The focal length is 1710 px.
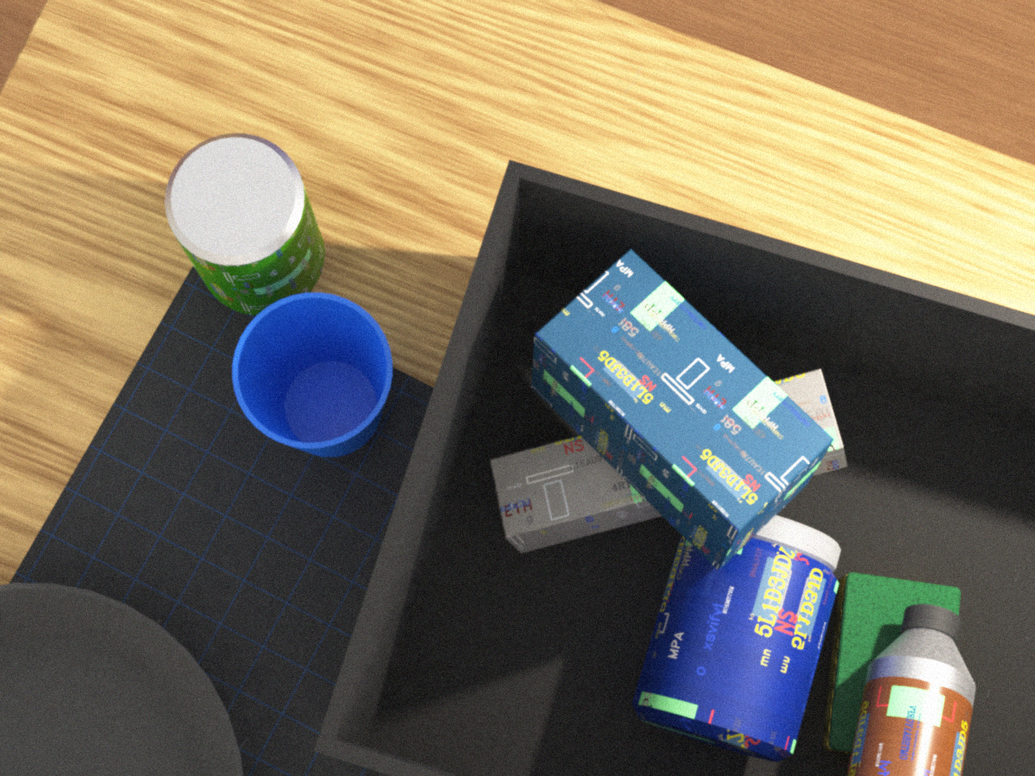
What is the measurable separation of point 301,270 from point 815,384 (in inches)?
11.48

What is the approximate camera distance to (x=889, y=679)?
0.884 m

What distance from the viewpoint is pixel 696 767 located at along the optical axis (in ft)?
3.103

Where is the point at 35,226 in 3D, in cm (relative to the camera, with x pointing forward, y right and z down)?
(101.8, -28.6, -9.6)

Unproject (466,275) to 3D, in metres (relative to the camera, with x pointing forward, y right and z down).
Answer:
(1.012, -0.030, -0.067)

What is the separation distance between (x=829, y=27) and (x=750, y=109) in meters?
0.837

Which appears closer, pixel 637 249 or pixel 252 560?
pixel 637 249

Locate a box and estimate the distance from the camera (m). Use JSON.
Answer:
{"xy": [675, 409], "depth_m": 0.828}

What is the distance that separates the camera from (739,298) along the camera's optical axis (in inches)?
36.35

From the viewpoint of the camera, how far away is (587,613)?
3.164 feet

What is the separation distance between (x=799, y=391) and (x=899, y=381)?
4.30 inches

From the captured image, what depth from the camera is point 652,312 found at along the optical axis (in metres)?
0.845

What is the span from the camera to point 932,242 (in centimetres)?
101.7

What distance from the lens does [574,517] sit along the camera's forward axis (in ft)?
2.965

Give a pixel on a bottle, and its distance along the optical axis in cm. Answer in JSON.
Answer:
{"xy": [916, 701], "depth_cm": 87.2}

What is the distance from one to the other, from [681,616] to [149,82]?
0.458 meters

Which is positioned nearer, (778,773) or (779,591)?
(779,591)

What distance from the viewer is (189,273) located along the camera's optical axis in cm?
101.1
